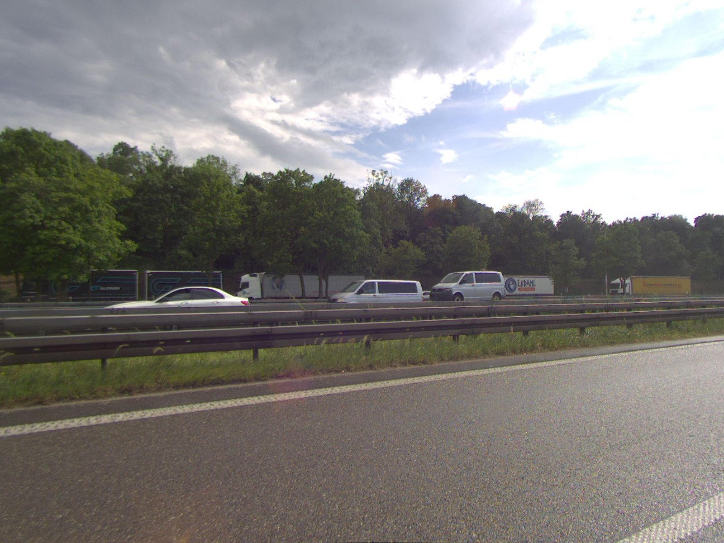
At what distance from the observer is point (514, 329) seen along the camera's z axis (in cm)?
1036

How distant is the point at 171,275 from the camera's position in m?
50.4

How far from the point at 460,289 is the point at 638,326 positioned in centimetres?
1417

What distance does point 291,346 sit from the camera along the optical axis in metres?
8.38

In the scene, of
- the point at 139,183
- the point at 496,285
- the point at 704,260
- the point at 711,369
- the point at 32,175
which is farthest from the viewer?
the point at 704,260

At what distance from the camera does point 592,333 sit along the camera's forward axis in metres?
10.1

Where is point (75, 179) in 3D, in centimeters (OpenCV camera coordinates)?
(-1902, -588, 3076)

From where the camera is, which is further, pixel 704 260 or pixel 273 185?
pixel 704 260

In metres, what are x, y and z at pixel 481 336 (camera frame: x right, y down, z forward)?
(2.52, 1.31, 9.25)

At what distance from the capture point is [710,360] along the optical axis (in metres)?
7.62

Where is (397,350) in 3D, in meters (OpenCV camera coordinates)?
(0.62, 1.31, 7.59)

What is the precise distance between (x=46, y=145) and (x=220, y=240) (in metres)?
13.1

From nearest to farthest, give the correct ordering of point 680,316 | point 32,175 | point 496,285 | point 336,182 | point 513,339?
point 513,339 → point 680,316 → point 496,285 → point 32,175 → point 336,182

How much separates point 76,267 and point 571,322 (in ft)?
101

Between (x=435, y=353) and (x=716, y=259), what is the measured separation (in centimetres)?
7810

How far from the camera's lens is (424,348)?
7797 mm

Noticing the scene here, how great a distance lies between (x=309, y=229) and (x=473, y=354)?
32.0 m

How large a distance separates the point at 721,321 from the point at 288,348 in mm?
13224

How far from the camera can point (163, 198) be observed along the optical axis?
57225mm

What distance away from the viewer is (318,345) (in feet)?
23.4

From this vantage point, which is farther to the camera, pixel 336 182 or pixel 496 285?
pixel 336 182

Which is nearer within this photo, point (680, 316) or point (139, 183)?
point (680, 316)

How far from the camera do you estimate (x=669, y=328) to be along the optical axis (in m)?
11.6
